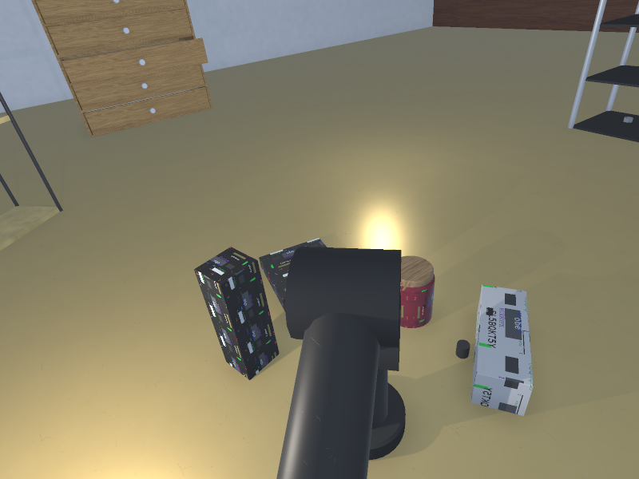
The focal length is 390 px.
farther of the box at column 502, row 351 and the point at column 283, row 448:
the box at column 502, row 351
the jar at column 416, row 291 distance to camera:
66.6 cm
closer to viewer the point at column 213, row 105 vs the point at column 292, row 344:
the point at column 292, row 344
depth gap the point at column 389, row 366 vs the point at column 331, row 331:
11.6 cm
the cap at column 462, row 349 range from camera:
64.3 cm
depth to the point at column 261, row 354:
66.4 cm
